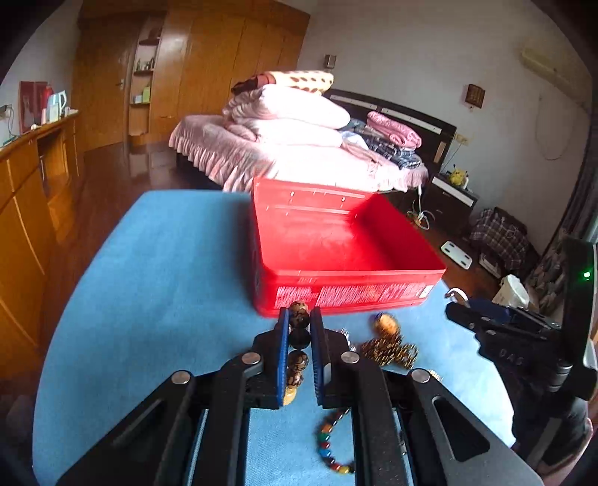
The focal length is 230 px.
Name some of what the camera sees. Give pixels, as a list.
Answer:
- brown wooden bead bracelet (298,361)
- multicoloured bead bracelet (325,445)

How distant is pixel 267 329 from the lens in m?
0.229

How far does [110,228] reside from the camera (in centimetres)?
105.3

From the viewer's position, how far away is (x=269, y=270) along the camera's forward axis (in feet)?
0.659

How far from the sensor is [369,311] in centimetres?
27.7

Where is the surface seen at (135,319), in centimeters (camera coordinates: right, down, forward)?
(-17.5, 6.9, 19.3)

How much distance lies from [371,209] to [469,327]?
329mm

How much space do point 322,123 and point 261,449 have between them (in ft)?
4.686

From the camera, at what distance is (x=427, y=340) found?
25.3 centimetres

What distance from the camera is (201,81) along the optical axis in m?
2.292

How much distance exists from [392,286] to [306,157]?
0.943m

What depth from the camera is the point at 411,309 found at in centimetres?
29.3

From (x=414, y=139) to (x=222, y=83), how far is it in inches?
107.66

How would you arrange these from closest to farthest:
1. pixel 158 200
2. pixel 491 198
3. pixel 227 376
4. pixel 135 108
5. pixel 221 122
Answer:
pixel 227 376, pixel 158 200, pixel 221 122, pixel 491 198, pixel 135 108

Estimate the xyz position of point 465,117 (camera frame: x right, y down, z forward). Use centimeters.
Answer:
(174.0, -142.7, 159.6)

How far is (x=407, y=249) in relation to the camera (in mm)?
350

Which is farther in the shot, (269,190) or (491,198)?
(491,198)

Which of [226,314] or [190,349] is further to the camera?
[226,314]
